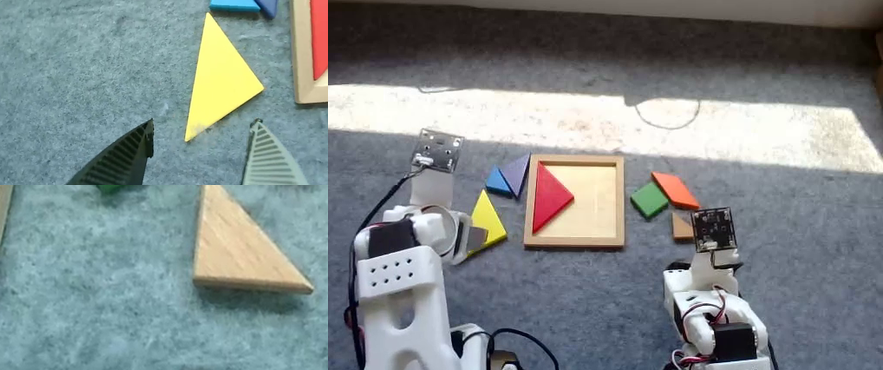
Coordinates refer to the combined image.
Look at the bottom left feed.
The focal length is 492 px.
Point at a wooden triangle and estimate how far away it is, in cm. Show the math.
Pixel: (235, 250)
Edge pixels: (199, 284), (261, 229)
Size in pixels = sqrt((261 - 199)**2 + (284 - 229)**2) = 83 px
Physical size ~ 2.5 cm
Distance from the camera = focal length * physical size / size in pixels = 492 * 2.5 / 83 = 14.8 cm
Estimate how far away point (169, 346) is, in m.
0.148
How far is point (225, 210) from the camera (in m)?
0.147
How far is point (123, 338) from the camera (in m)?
0.149
